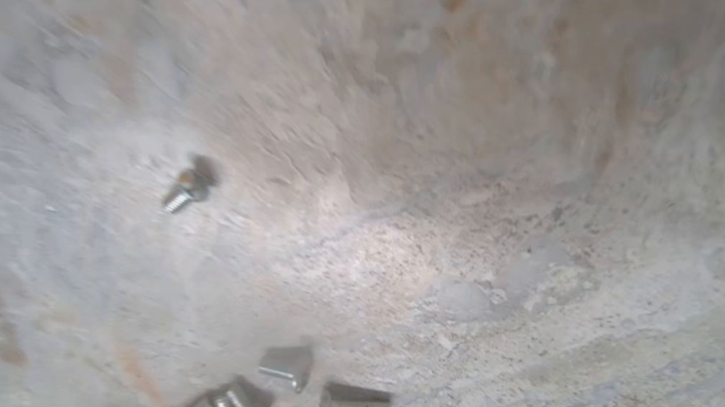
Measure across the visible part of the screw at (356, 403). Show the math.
Real size ≈ 2.3 cm
Endpoints: (320, 403), (390, 403)
Size in pixels = 390 - 320 = 70 px
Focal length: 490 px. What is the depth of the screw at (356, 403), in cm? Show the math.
Depth = focal length × real size / size in pixels = 490 × 2.3 / 70 = 16.1 cm
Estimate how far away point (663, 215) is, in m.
0.138
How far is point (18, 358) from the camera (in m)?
0.164
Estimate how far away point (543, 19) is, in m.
0.118
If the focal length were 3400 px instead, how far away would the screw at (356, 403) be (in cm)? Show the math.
Depth = focal length × real size / size in pixels = 3400 × 2.3 / 70 = 111.7 cm
